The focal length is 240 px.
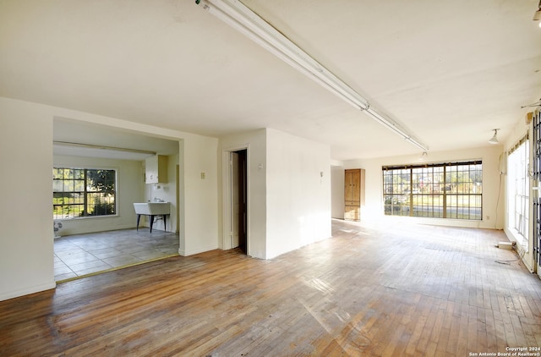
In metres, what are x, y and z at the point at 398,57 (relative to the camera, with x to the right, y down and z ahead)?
(1.11, -1.05, 2.11)

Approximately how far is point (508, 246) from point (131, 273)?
7.17 metres

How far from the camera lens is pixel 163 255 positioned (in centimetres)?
486

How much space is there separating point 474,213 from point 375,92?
743 cm

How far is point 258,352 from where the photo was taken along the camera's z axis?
1.98m

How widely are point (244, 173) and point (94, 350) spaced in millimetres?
4169

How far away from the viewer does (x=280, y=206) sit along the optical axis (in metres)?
4.85

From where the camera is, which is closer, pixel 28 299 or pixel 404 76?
pixel 404 76

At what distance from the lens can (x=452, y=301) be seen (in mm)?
2842

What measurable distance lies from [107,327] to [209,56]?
2.71 metres

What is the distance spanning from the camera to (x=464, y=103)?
3.40 m

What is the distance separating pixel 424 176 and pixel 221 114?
8.04 meters

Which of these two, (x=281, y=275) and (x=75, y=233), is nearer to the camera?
(x=281, y=275)

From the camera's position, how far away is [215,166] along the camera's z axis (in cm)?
546

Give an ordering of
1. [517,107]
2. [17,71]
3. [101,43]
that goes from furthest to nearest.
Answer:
1. [517,107]
2. [17,71]
3. [101,43]

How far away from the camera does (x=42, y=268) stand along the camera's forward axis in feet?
10.6

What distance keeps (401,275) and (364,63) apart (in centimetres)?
314

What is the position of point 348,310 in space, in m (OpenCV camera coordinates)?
(0.84, 1.43, 2.64)

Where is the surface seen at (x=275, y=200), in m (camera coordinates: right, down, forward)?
(0.11, 0.42, 4.75)

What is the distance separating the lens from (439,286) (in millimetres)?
3277

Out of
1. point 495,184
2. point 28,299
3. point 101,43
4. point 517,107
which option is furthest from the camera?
point 495,184

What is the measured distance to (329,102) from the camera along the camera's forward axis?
3258 millimetres

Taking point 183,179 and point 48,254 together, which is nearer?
point 48,254
